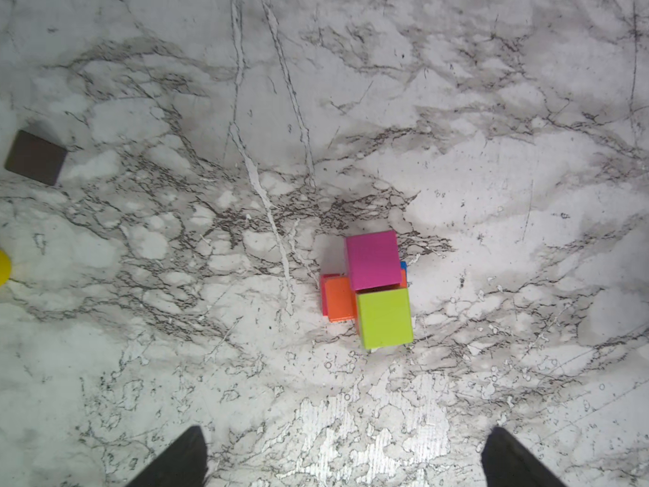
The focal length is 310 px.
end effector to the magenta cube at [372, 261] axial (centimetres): 10.1
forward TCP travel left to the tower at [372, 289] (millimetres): 99
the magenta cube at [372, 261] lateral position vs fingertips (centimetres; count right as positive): +1.8
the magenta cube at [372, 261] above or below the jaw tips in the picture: above
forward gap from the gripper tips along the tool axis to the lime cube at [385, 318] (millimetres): 87
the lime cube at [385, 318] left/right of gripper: right
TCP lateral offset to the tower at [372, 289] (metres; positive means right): +0.019
